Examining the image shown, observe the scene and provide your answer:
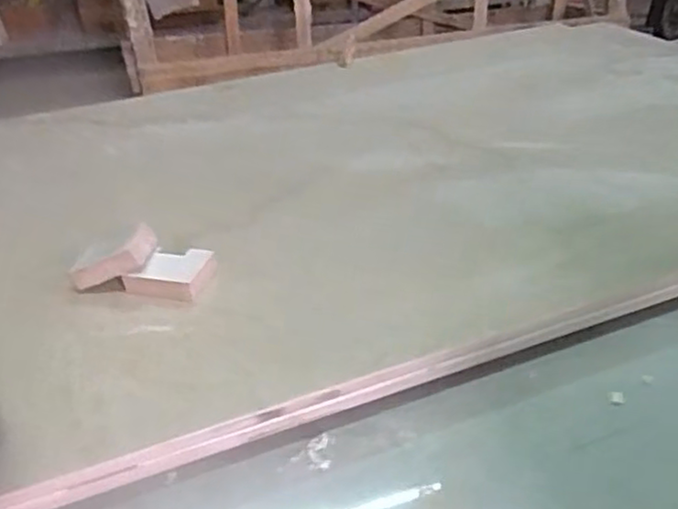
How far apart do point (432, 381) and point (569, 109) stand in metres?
0.427

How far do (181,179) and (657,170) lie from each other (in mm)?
415

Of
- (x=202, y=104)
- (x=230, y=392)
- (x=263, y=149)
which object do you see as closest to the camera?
(x=230, y=392)

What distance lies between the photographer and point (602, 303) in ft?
1.492

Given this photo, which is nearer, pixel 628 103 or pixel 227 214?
pixel 227 214

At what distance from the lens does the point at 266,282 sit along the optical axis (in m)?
0.487

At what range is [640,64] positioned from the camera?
0.852 m

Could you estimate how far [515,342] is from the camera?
0.434 metres

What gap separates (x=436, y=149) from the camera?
2.171ft

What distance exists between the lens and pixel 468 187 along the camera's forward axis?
595mm

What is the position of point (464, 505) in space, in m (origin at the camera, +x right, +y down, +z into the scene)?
(0.066, 0.131, 0.357)

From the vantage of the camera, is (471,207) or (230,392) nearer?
(230,392)

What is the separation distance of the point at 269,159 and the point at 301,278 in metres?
0.216

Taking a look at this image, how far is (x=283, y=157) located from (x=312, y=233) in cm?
15.1

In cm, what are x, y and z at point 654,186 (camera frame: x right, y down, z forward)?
(25.6, -5.4, 57.9)

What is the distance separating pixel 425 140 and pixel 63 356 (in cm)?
39.3

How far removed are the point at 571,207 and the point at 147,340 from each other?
33.3 cm

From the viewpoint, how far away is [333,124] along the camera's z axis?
2.417 feet

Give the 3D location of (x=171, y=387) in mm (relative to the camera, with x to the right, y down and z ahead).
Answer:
(-96, 76, 397)

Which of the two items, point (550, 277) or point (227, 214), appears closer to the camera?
point (550, 277)

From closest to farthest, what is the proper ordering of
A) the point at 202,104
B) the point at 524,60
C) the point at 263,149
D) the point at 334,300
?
the point at 334,300
the point at 263,149
the point at 202,104
the point at 524,60

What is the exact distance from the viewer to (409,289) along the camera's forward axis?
470mm

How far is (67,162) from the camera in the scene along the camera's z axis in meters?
0.700
